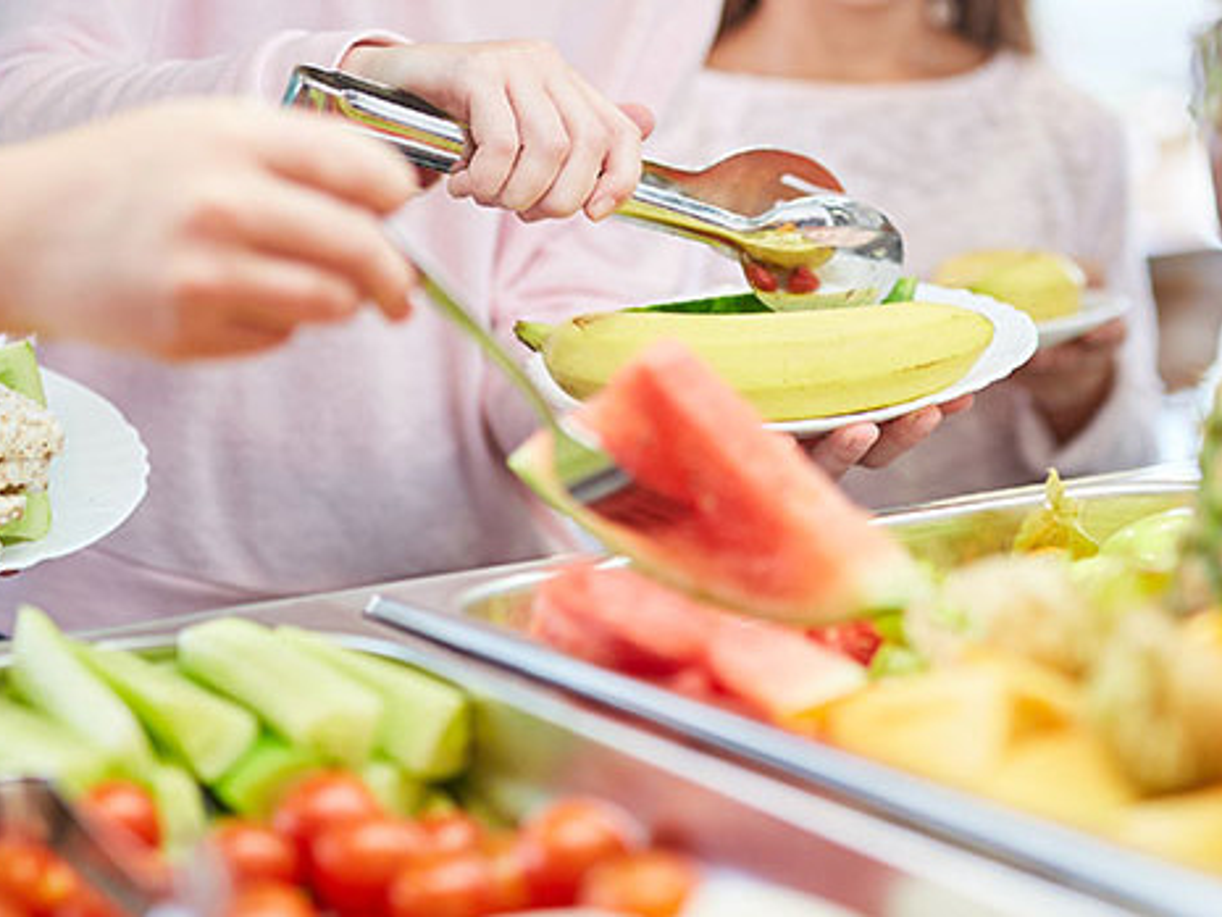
Input: what is distance of the red watermelon wedge at x=729, y=503 to the camera
No need to be exact.
Output: Roughly 1.3 m
Input: Report the point-to-point distance between the red watermelon wedge at x=729, y=503 and the banana at x=781, y=353. No need to be exact.
Output: Roughly 0.2 m
Input: how long the metal serving tongs at x=681, y=203 is? No need to be exact.
Output: Roughly 0.3 m
Input: Along its longest axis, how long is the banana at x=781, y=353? No need to be exact.
Output: Roughly 0.2 m
Input: Is the banana at x=781, y=353 small enough across to fit a 0.024 m opening? Reply YES or NO.
Output: NO
